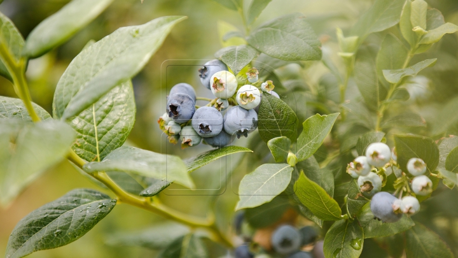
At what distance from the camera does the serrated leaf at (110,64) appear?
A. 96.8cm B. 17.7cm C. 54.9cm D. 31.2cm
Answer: B.
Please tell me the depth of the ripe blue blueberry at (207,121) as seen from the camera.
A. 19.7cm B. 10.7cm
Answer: A.
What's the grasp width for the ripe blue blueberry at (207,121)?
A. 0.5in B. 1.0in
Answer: A.
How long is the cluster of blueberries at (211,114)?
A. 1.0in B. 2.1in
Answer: B.
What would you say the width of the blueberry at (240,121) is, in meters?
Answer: 0.014m
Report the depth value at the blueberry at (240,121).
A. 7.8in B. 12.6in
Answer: A.
